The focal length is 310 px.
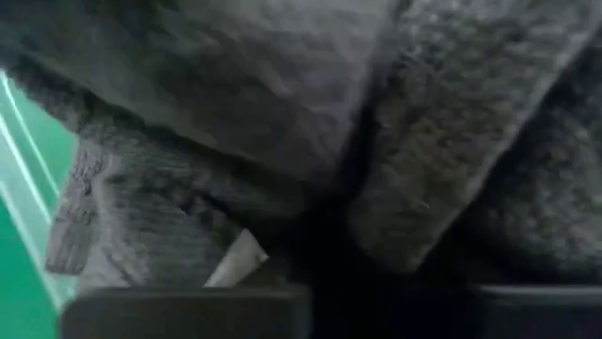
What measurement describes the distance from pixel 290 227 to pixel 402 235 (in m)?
0.031

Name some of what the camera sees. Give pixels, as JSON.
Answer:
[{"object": "dark grey towel", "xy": [357, 217]}]

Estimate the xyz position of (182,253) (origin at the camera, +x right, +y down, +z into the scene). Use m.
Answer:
(-0.031, 0.022, 0.079)

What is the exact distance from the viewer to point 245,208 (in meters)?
0.081

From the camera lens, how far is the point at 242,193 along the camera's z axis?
7.9 cm

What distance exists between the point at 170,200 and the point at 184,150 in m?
0.016

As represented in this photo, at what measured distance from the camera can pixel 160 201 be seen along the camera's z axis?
0.267ft

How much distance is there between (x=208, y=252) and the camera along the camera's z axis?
0.264 feet

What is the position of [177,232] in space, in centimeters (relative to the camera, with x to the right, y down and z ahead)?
(-3.3, 1.6, 8.1)

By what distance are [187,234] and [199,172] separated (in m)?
0.017

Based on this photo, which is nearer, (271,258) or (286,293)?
(286,293)

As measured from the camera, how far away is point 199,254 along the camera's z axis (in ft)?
0.262

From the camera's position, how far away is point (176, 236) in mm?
80

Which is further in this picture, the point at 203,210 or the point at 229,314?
the point at 203,210

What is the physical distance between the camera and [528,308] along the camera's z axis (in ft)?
0.116

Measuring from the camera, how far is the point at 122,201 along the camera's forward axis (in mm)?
79

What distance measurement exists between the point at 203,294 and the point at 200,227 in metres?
0.048
